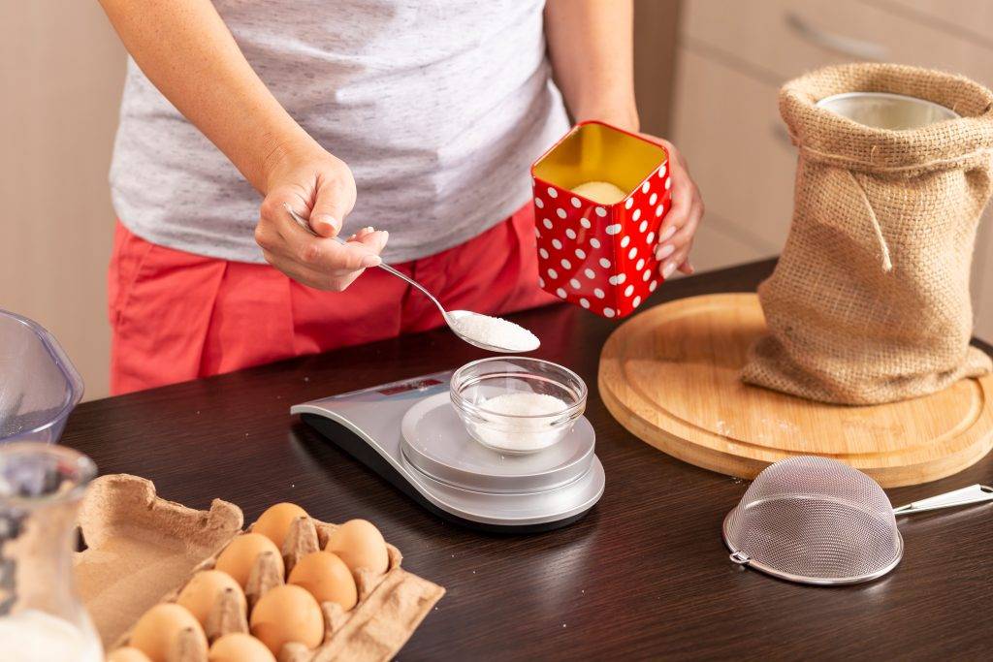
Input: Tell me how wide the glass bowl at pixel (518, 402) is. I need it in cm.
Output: roughly 8.7 centimeters
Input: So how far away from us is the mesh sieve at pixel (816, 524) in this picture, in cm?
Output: roughly 116.2 centimeters
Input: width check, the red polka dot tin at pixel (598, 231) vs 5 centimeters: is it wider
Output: yes
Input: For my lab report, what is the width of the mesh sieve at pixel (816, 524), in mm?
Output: roughly 107 millimeters
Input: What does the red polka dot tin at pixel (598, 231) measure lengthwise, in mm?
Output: roughly 130 millimeters
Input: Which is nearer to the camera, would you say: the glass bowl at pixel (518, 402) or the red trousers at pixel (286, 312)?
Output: the glass bowl
